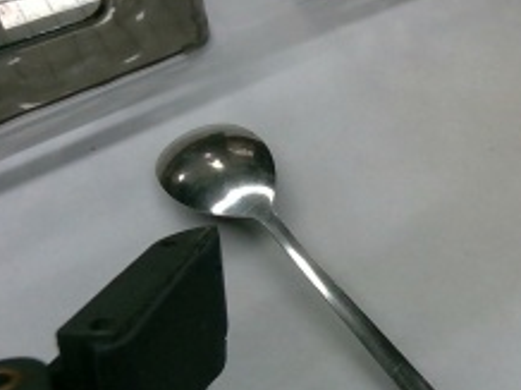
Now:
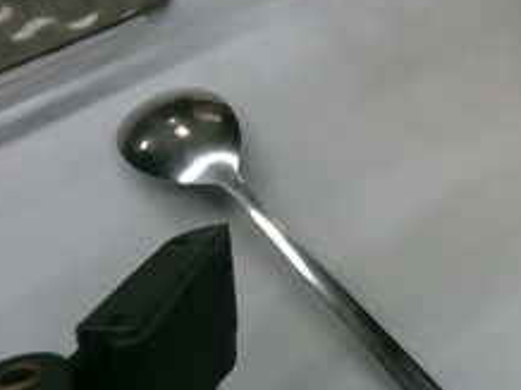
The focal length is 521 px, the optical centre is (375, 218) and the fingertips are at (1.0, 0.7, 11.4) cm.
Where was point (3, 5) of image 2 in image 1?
[56, 44]
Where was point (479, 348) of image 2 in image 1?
[496, 381]
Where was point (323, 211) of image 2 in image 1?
[350, 245]
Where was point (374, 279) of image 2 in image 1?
[397, 312]
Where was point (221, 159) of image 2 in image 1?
[254, 192]
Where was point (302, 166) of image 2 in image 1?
[331, 201]
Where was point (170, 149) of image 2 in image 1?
[206, 181]
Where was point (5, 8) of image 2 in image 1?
[58, 46]
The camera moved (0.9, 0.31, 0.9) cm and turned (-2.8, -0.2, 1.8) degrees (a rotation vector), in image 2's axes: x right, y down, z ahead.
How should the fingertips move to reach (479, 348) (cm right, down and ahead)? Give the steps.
In image 1: (496, 381)
Lens distortion: small
Corrected for the turn = (496, 381) rotated by (2.8, 0.2, -1.8) degrees = (501, 350)
Parallax in x = 501 - 479 = 22 px
Pixels from centre = 501 - 375 = 126 px
Depth = (focal length · move right - pixels from centre · move ahead) / parallax = (521 · 0.9 - 126 · 0.9) / 22 = (468.9 - 113.4) / 22 = 355.5 / 22 = 16.2 cm
Right of the camera = (x - centre x) · depth / focal length = (479 - 375) · 16.2 / 521 = 3.2 cm
Down from the camera = (y - centre y) · depth / focal length = (348 - 218) · 16.2 / 521 = 4.0 cm
From the fingertips = (right, down, depth) - fingertips = (3.2, 4.0, 16.2) - (1.0, 0.7, 11.4) = (2.2, 3.3, 4.8) cm
If I closed now, would that point be between the fingertips? no
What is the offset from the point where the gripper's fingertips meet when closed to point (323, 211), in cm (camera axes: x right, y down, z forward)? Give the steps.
In image 1: (350, 245)
Lens distortion: small
Corrected for the turn = (350, 245) rotated by (2.8, 0.2, -1.8) degrees = (352, 220)
Parallax in x = 352 - 323 = 29 px
Pixels from centre = 352 - 375 = -23 px
Depth = (focal length · move right - pixels from centre · move ahead) / parallax = (521 · 0.9 - (-23) · 0.9) / 29 = (468.9 - (-20.7)) / 29 = 489.6 / 29 = 16.9 cm
Right of the camera = (x - centre x) · depth / focal length = (323 - 375) · 16.9 / 521 = -1.7 cm
Down from the camera = (y - centre y) · depth / focal length = (211 - 218) · 16.9 / 521 = -0.2 cm
From the fingertips = (right, down, depth) - fingertips = (-1.7, -0.2, 16.9) - (1.0, 0.7, 11.4) = (-2.7, -0.9, 5.5) cm
If I closed now, would that point be between the fingertips? no
